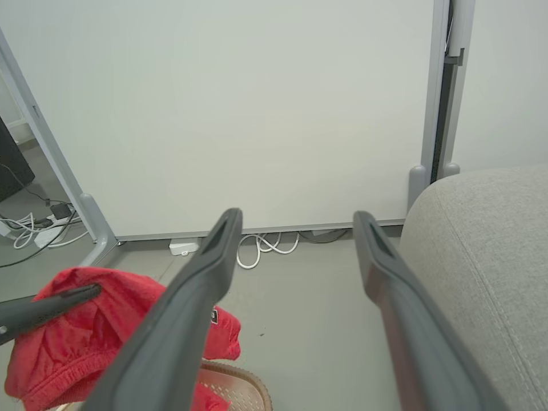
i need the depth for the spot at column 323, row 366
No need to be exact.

535 mm, roughly.

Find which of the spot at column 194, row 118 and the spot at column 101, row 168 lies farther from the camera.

I'd go with the spot at column 101, row 168.

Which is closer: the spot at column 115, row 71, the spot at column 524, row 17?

Pretty sure it's the spot at column 524, row 17.

